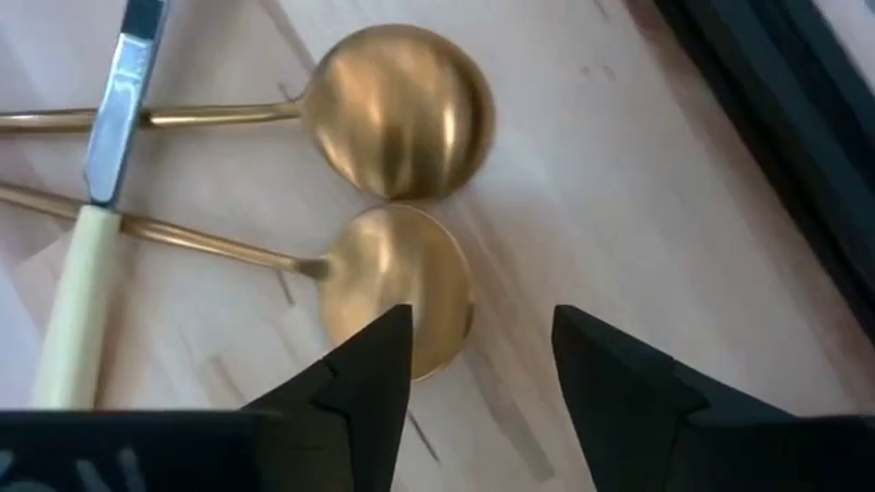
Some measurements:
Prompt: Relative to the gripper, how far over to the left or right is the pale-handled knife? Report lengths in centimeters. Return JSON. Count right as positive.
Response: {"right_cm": -13.8}

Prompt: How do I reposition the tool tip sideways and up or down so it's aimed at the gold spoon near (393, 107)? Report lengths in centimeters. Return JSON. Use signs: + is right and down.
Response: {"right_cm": -2.6, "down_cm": -4.9}

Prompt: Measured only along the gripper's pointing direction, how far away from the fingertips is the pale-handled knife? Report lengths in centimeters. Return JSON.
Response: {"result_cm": 2.8}

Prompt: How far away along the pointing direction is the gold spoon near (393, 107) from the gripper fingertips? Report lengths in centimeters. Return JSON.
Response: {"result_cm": 3.3}

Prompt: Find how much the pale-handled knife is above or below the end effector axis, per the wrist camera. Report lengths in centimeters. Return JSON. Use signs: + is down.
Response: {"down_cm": 3.5}

